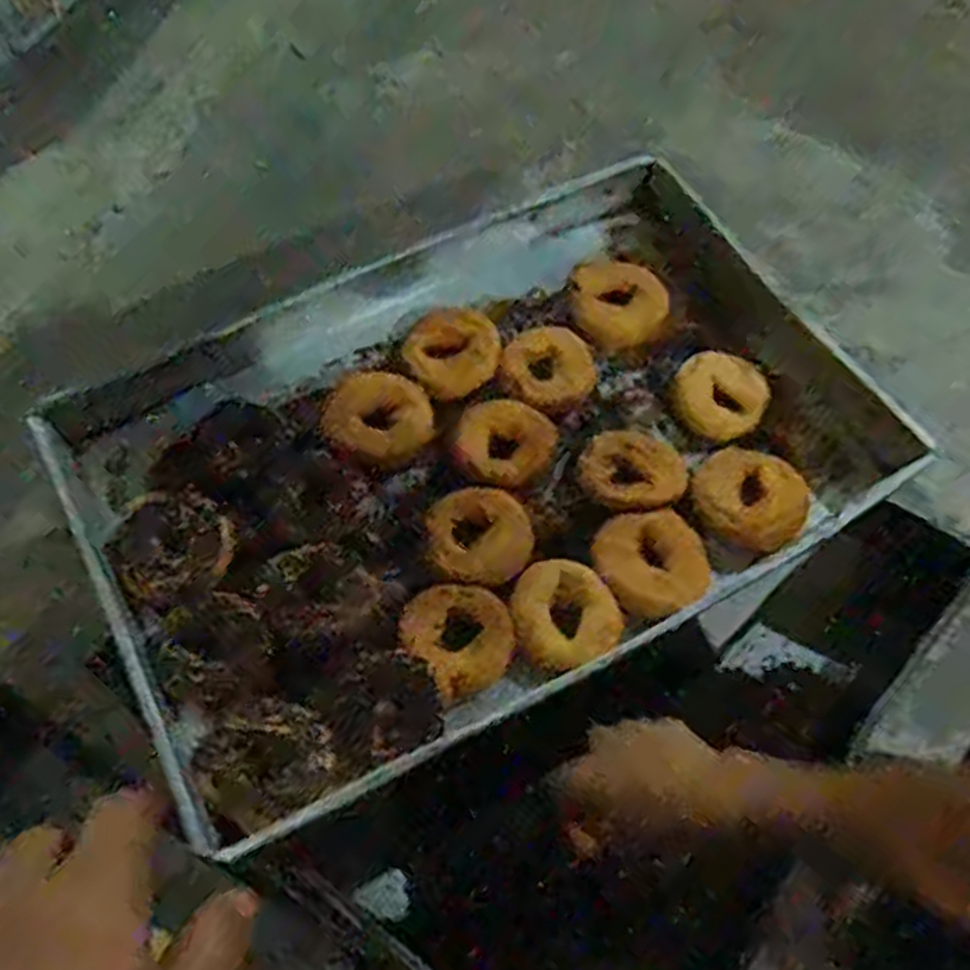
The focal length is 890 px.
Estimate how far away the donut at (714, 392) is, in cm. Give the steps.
Edge pixels: (669, 397), (771, 397)
True size ≈ 8.9 cm
Size in the image = 771 - 669 = 102 px
Depth = focal length · true size / size in the image = 890 · 8.9 / 102 = 77.7 cm
